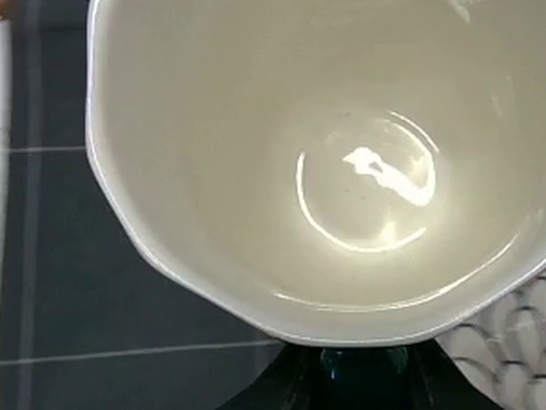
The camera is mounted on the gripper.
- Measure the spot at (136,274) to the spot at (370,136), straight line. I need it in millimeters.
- 199 mm
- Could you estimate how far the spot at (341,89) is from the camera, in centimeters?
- 12.9 cm
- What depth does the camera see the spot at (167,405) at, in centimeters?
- 29.8 cm
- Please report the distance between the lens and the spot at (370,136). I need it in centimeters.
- 12.9 cm
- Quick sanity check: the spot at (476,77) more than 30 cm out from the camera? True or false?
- false
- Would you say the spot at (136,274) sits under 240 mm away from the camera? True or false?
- false
